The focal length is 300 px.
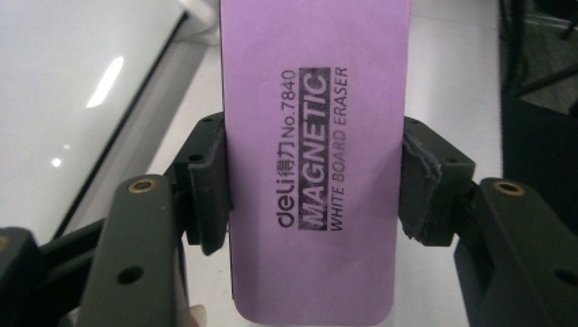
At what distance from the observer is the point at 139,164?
0.553 ft

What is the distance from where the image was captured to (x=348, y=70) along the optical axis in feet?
0.258

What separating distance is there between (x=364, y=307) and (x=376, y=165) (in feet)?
0.154

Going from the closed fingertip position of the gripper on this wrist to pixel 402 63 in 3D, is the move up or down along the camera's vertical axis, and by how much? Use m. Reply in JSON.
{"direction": "up", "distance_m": 0.023}

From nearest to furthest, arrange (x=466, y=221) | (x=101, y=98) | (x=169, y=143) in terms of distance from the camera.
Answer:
1. (x=466, y=221)
2. (x=101, y=98)
3. (x=169, y=143)

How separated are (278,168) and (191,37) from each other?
0.155 m

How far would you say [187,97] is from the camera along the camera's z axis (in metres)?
0.186

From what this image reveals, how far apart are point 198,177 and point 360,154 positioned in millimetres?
45

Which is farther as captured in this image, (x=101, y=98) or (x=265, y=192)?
(x=101, y=98)

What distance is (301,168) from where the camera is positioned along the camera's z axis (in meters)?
0.086

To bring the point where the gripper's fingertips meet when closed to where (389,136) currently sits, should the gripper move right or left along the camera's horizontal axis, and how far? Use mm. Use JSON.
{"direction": "right", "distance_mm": 24}

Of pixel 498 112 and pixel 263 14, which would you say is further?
pixel 498 112

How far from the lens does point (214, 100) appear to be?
7.28 inches

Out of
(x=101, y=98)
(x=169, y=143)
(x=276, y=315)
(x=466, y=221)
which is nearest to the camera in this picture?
(x=466, y=221)

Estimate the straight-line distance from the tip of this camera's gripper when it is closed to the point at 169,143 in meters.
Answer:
0.100

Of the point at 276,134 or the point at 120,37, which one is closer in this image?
the point at 276,134

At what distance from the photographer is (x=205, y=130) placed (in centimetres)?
9.2

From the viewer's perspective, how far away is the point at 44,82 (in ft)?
0.413

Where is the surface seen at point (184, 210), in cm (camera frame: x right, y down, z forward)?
(-2.7, 1.2, 7.5)

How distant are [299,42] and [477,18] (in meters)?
0.197

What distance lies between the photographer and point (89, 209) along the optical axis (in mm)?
158

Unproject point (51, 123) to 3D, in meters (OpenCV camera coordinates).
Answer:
(-0.103, -0.018, 0.127)

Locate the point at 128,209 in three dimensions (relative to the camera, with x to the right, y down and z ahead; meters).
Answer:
(-0.035, 0.010, 0.065)

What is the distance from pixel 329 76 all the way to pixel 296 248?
5.2 centimetres

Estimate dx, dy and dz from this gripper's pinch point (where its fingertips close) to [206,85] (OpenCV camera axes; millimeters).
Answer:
(-58, -46, 82)

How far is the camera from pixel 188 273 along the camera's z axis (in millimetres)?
144

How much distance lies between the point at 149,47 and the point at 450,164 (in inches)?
6.25
